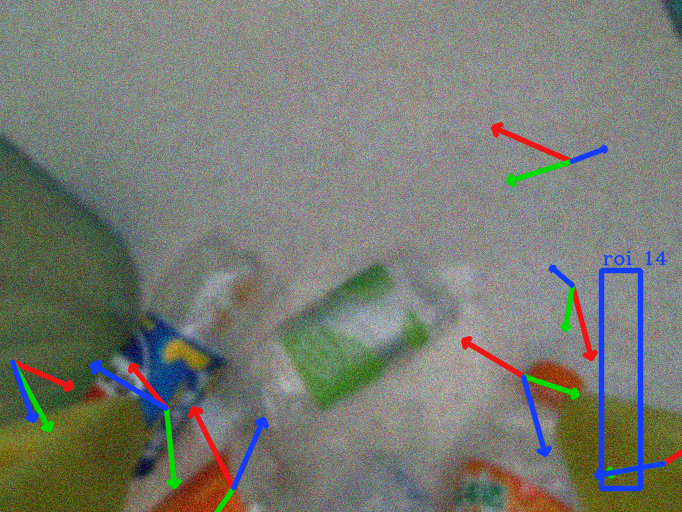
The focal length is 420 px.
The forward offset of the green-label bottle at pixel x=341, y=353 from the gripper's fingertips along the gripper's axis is 111 millimeters.
